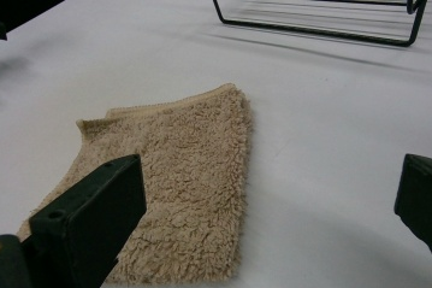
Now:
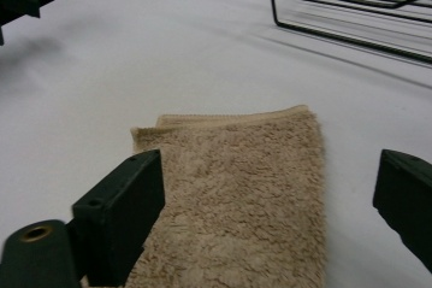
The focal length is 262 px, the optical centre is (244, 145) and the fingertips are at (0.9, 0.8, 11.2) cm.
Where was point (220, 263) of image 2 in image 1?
[145, 223]
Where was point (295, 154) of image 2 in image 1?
[221, 127]
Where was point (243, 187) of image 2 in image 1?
[173, 159]
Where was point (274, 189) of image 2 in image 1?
[201, 158]
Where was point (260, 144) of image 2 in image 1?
[191, 121]
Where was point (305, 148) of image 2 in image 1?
[229, 120]
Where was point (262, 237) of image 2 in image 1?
[185, 199]
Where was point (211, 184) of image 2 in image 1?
[146, 161]
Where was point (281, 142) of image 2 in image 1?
[210, 118]
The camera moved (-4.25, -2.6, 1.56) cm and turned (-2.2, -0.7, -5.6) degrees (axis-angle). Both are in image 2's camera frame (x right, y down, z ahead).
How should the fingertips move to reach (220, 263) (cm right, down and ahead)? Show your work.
Match in image 1: (145, 223)
Lens distortion: small
Corrected for the turn = (145, 223) rotated by (2.2, 0.7, 5.6) degrees = (143, 202)
Parallax in x = 143 - 220 = -77 px
Pixels from centre = 143 - 244 = -101 px
Depth = (focal length * move right - pixels from centre * move ahead) / parallax = (262 * (-4.25) - (-101) * 1.56) / (-77) = (-1113.5 - (-157.56)) / (-77) = -955.94 / (-77) = 12.4 cm
Right of the camera = (x - centre x) * depth / focal length = (220 - 244) * 12.4 / 262 = -1.1 cm
Down from the camera = (y - centre y) * depth / focal length = (263 - 145) * 12.4 / 262 = 5.6 cm
Offset = (right, down, depth) - fingertips = (-1.1, 5.6, 12.4) - (0.9, 0.8, 11.2) = (-2.0, 4.8, 1.2) cm
Between the fingers? no
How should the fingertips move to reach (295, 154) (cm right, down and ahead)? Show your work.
Match in image 1: (221, 127)
Lens distortion: small
Corrected for the turn = (221, 127) rotated by (2.2, 0.7, 5.6) degrees = (227, 115)
Parallax in x = 227 - 295 = -68 px
Pixels from centre = 227 - 244 = -17 px
Depth = (focal length * move right - pixels from centre * move ahead) / parallax = (262 * (-4.25) - (-17) * 1.56) / (-68) = (-1113.5 - (-26.52)) / (-68) = -1086.98 / (-68) = 16.0 cm
Right of the camera = (x - centre x) * depth / focal length = (295 - 244) * 16.0 / 262 = 3.1 cm
Down from the camera = (y - centre y) * depth / focal length = (154 - 145) * 16.0 / 262 = 0.5 cm
Offset = (right, down, depth) - fingertips = (3.1, 0.5, 16.0) - (0.9, 0.8, 11.2) = (2.2, -0.3, 4.8) cm
Between the fingers? no
